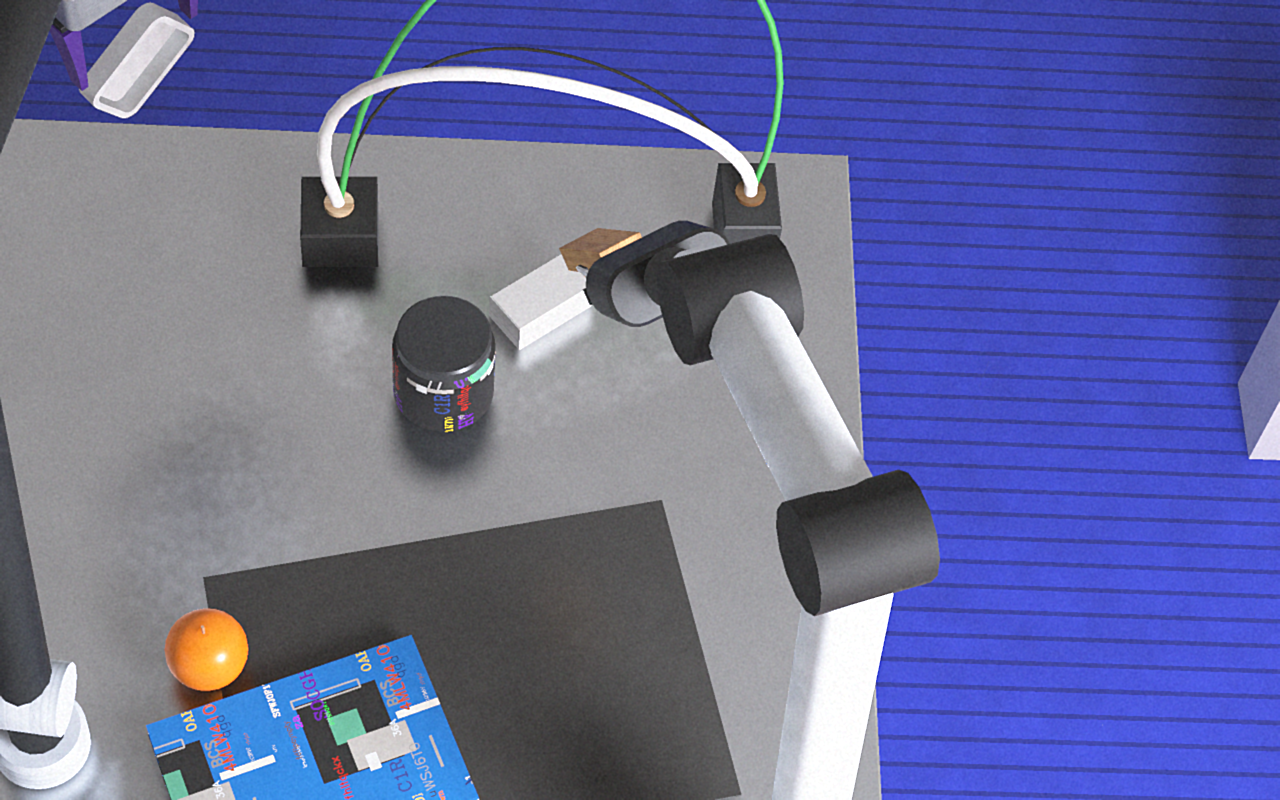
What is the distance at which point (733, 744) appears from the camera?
2095 millimetres

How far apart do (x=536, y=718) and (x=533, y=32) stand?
1.694 m

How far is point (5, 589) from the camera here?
181.3 cm

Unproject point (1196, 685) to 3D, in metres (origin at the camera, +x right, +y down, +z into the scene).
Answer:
(0.685, 0.351, 3.119)

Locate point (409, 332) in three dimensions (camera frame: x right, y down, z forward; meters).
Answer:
(-0.198, -0.058, 2.174)

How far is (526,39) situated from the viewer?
358.4cm

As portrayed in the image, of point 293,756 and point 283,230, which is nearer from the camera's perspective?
point 293,756

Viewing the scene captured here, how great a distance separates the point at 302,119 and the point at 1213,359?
1.277 metres

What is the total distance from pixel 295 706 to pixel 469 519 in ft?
0.771

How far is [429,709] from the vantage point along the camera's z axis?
2.069 m

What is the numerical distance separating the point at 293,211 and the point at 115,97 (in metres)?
0.308

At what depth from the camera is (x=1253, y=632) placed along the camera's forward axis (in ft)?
10.379

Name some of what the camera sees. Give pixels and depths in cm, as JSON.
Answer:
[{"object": "tray", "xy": [137, 60], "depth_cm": 205.6}, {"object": "block", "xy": [538, 302], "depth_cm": 227.3}]

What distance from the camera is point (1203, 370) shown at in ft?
11.046

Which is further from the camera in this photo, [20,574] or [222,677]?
[222,677]

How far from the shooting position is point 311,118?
3.484 meters

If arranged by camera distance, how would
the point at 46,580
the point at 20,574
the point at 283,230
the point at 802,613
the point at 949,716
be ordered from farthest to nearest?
1. the point at 949,716
2. the point at 283,230
3. the point at 46,580
4. the point at 20,574
5. the point at 802,613

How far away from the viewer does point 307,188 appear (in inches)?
90.59
